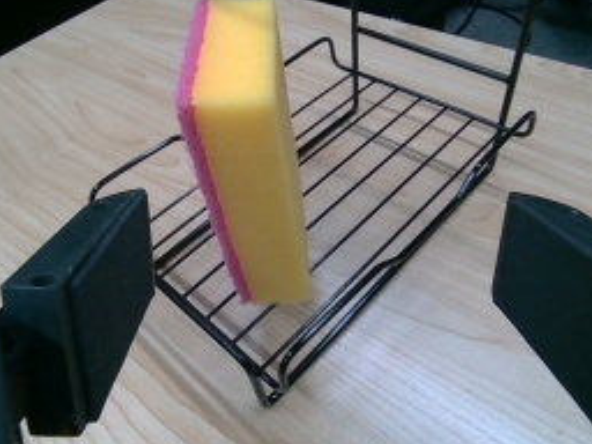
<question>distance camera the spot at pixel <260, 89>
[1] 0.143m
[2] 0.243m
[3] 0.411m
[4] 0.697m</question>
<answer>[1]</answer>
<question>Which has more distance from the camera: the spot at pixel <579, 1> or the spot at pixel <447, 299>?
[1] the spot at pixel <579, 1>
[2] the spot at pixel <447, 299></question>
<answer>[1]</answer>
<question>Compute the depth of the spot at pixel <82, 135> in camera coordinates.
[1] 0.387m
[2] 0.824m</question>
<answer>[1]</answer>
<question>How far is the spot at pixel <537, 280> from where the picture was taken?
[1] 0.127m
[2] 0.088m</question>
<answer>[2]</answer>
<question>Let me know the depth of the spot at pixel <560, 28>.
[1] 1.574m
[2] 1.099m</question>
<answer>[1]</answer>
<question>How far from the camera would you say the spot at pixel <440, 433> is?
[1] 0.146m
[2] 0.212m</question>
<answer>[2]</answer>
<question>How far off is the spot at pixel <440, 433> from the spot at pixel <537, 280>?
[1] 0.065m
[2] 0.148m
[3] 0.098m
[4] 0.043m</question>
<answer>[2]</answer>
